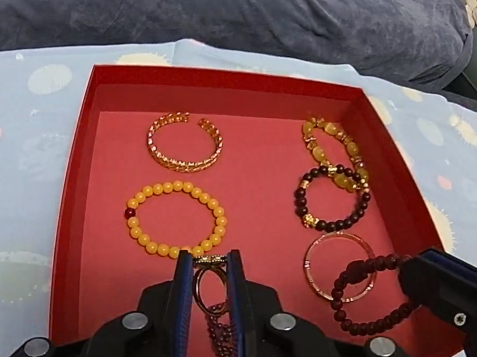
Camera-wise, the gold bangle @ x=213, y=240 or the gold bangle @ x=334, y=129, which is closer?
The gold bangle @ x=213, y=240.
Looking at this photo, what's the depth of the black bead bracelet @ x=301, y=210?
9.2 in.
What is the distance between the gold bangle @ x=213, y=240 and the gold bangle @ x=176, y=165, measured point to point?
2.5 in.
